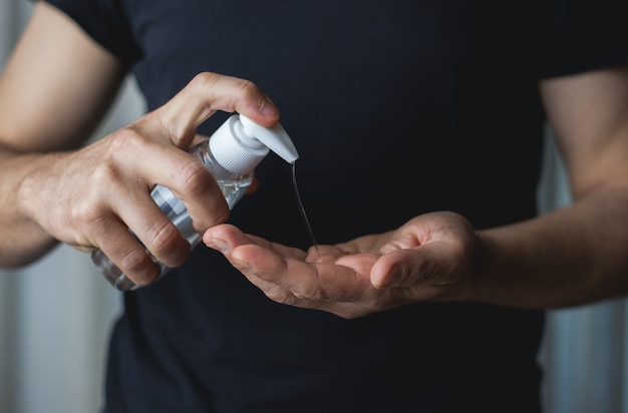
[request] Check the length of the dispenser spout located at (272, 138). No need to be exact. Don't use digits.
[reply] Four centimetres
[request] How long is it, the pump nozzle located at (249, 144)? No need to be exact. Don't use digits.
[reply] Five centimetres
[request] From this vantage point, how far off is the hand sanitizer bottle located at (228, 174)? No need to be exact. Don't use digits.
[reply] Seventy-one centimetres
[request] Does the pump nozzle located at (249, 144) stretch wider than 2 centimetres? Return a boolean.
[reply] True
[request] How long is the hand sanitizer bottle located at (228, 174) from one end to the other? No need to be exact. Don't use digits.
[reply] Fourteen centimetres
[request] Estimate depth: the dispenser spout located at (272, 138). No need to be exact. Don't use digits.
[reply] Sixty-seven centimetres
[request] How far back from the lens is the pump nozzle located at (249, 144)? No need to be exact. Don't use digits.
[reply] Sixty-eight centimetres
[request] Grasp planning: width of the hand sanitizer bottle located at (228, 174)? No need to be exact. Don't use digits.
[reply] Four centimetres
